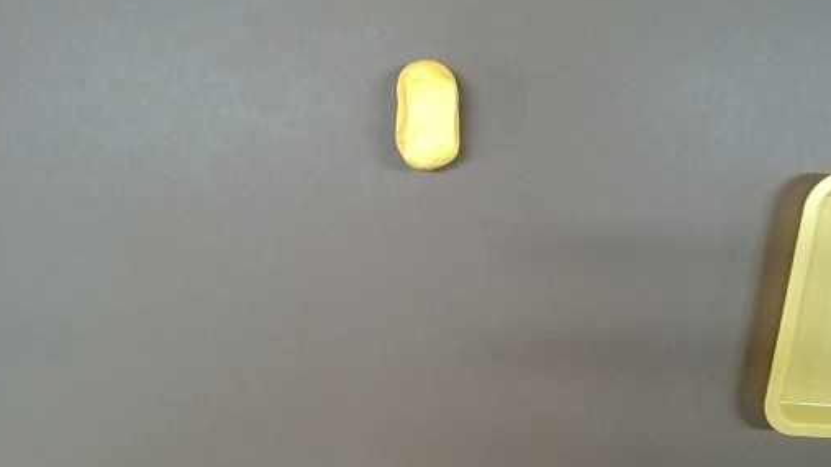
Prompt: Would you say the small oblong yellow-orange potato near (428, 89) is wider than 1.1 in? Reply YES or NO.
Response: YES

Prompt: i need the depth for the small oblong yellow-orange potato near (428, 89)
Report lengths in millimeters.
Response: 533

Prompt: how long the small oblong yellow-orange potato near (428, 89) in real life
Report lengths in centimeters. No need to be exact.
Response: 9

